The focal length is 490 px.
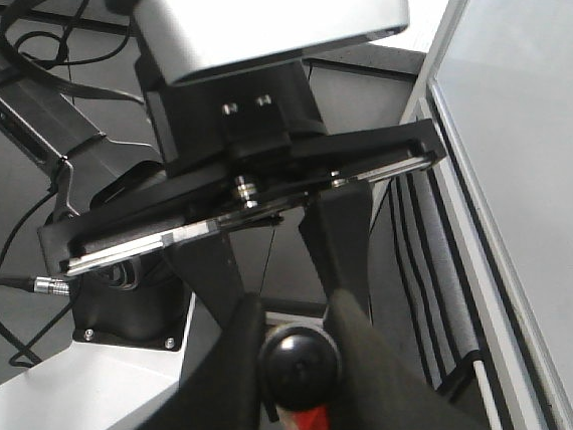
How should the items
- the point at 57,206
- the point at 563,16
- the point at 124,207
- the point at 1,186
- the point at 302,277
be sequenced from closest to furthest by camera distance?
the point at 124,207 → the point at 57,206 → the point at 563,16 → the point at 1,186 → the point at 302,277

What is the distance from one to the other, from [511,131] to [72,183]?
1.361ft

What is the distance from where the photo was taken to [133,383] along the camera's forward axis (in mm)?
421

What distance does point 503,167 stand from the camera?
508 mm

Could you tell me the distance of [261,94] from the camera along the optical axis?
0.169m

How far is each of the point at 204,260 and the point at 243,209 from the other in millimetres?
23

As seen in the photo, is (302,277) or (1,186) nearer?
(1,186)

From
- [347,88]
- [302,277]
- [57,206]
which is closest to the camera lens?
[57,206]

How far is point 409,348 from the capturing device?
67.7 cm

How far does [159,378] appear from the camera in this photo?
0.426 meters

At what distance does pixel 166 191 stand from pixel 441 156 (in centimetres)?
11.1

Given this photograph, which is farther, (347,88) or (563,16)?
(347,88)

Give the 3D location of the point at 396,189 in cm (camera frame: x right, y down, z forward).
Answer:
(18.6, -4.3, 82.6)

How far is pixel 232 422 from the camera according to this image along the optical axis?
0.222 ft

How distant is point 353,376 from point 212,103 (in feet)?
0.377

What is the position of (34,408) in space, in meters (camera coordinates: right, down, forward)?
(-0.199, 0.153, 0.403)

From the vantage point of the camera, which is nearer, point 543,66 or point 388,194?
point 543,66

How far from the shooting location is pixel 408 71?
2.632 ft

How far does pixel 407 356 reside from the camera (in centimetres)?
68.1

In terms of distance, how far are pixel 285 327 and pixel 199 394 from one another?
0.021 m

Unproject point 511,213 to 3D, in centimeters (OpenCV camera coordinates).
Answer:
(22.0, -0.2, 47.9)

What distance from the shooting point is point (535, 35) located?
0.483m

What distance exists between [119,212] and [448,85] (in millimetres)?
616
